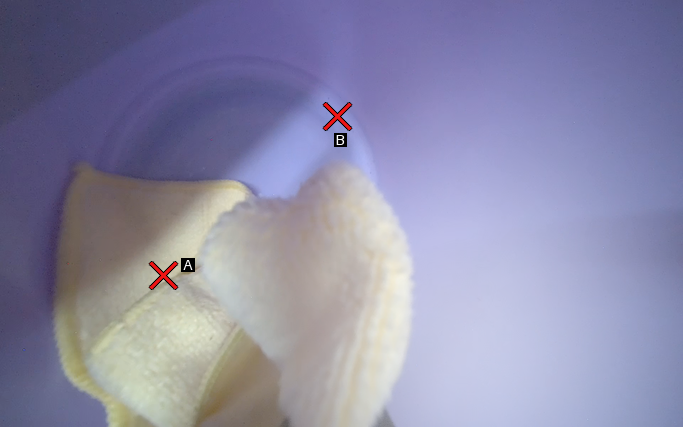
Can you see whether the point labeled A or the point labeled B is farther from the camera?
point labeled B
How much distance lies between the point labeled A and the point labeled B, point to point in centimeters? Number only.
14.0
